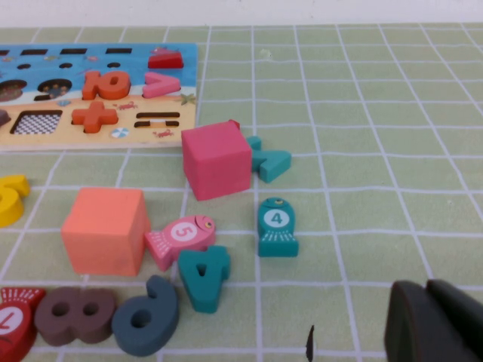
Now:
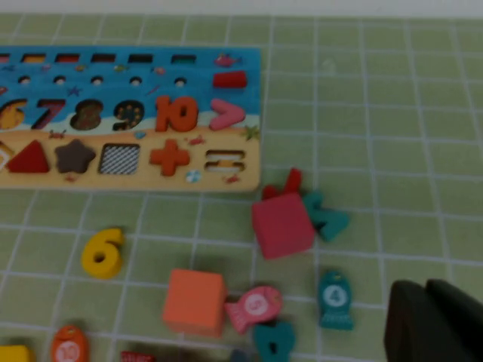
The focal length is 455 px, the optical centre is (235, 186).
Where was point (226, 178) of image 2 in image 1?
[157, 133]
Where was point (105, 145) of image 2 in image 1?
[23, 112]
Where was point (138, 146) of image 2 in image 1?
[60, 112]
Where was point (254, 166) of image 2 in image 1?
[189, 123]
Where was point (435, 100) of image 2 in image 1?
[370, 75]
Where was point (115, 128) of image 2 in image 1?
[36, 99]
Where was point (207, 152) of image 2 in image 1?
[139, 115]
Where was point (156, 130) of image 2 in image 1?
[83, 98]
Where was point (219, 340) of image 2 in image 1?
[138, 276]
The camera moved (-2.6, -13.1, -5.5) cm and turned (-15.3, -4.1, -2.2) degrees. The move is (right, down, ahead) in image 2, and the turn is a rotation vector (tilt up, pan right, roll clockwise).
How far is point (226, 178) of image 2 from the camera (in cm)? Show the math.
Same point in image 1: (157, 133)
Lens distortion: small
Without the rotation = (157, 133) rotated by (15.3, 4.1, 2.2) degrees = (191, 1)
Parallax in y = 1 - 178 = -177 px
Pixels from centre = 1 - 186 = -185 px
Depth = (focal length × move down - pixels from centre × move ahead) / parallax = (455 × (-13.1) - (-185) × (-5.5)) / (-177) = (-5960.5 - 1017.5) / (-177) = -6978 / (-177) = 39.4 cm
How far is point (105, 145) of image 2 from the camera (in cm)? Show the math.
Same point in image 1: (23, 112)
Lens distortion: small
Without the rotation = (23, 112) rotated by (15.3, 4.1, 2.2) degrees = (51, -25)
Parallax in y = -25 - 145 = -170 px
Pixels from centre = -25 - 186 = -211 px
Depth = (focal length × move down - pixels from centre × move ahead) / parallax = (455 × (-13.1) - (-211) × (-5.5)) / (-170) = (-5960.5 - 1160.5) / (-170) = -7121 / (-170) = 41.9 cm
